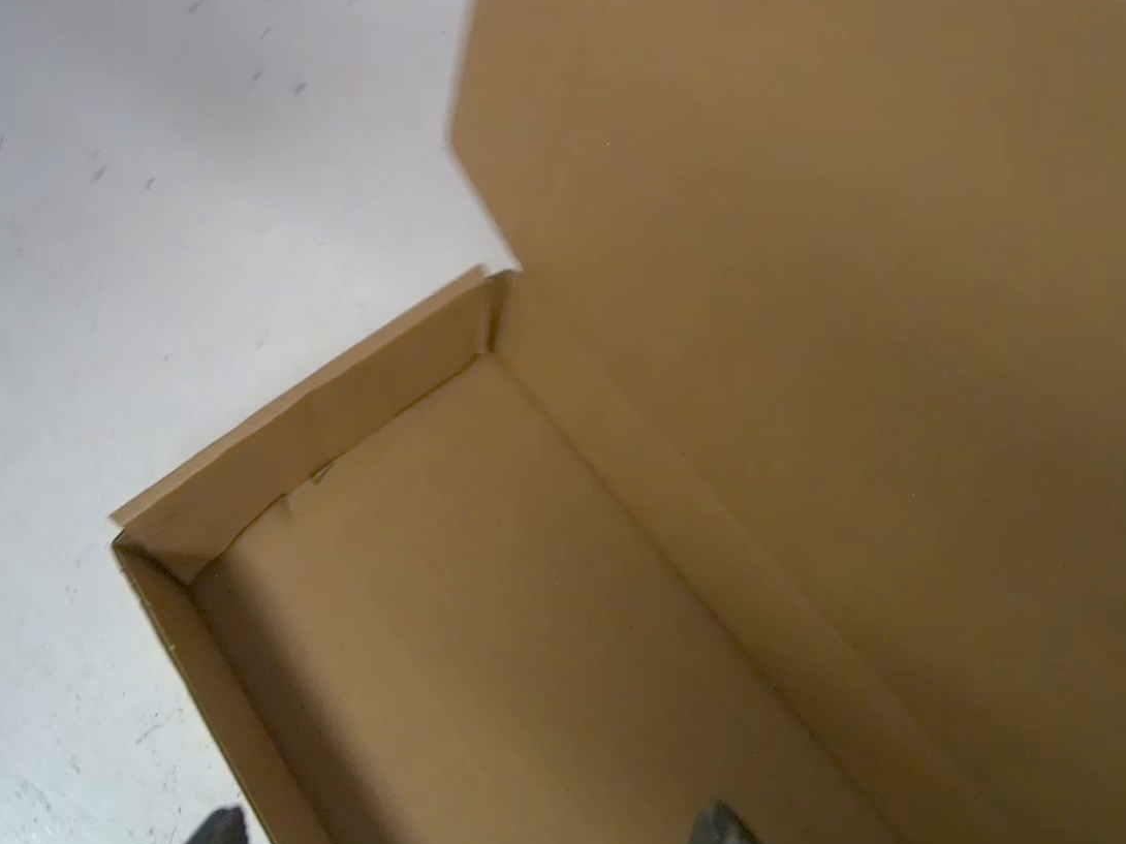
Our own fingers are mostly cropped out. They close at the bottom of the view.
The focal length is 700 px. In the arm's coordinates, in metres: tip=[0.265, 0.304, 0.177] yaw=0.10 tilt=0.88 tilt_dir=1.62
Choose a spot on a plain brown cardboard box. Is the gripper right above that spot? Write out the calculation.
Plain brown cardboard box: at (667, 584)
Going straight down, the gripper lands at: (442, 796)
Error right in the image ~ 0.090 m
Error up in the image ~ 0.071 m
Image right, in the arm's axes = (cos(yaw), sin(yaw)) = (cos(0.10), sin(0.10)) = (0.995, 0.100)
Image up, in the arm's axes = (-sin(yaw), cos(yaw)) = (-0.100, 0.995)
Move = error right * image right + error up * image up = 0.090 * (0.995, 0.100) + 0.071 * (-0.100, 0.995) = (0.082, 0.080) m
Target = tip + move = (0.265, 0.304) + (0.082, 0.080) = (0.347, 0.384) m
Length of the move = sqrt(0.082**2 + 0.080**2) = 0.115 m
Lined up (within 0.02 m)? 0.115 >= 0.02, so no
